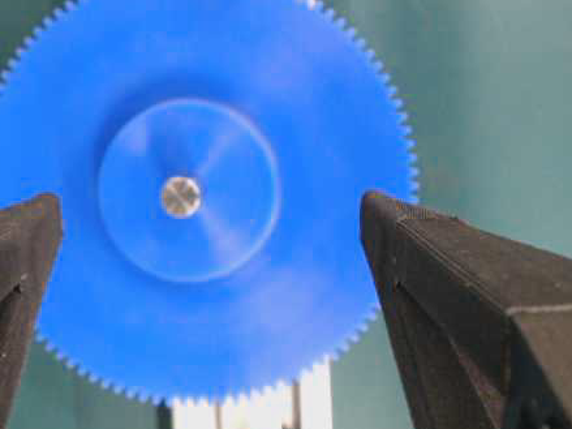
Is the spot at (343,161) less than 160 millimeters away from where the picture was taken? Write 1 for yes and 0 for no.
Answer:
0
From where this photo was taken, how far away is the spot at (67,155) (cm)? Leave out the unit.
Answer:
27.5
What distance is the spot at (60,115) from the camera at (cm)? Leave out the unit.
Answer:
27.3
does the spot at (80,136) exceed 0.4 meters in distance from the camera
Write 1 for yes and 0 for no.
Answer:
0
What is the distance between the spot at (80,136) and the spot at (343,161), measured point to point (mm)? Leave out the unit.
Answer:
89
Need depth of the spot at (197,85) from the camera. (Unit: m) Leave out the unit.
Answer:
0.276
